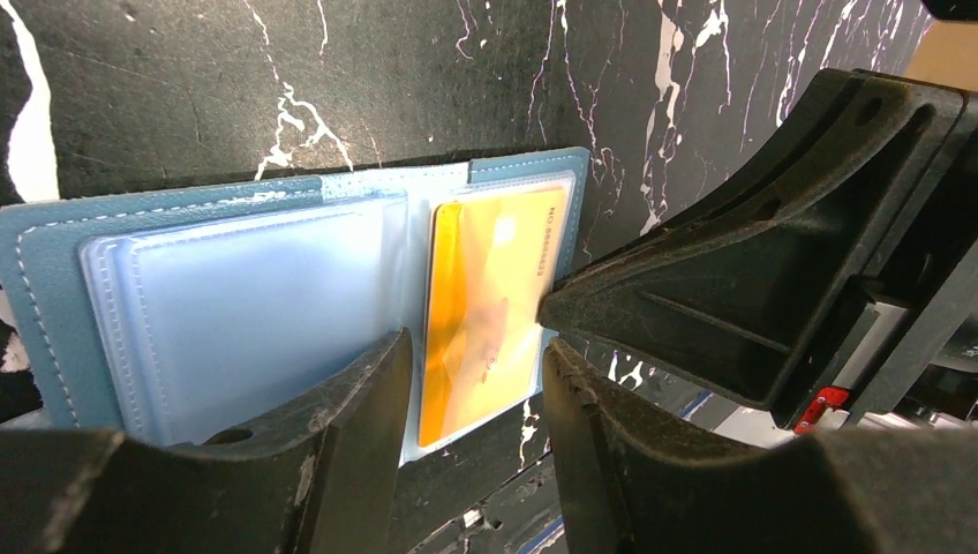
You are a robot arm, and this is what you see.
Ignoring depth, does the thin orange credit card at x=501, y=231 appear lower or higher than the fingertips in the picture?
higher
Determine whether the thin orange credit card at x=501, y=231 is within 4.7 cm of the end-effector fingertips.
yes
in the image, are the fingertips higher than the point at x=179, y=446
yes
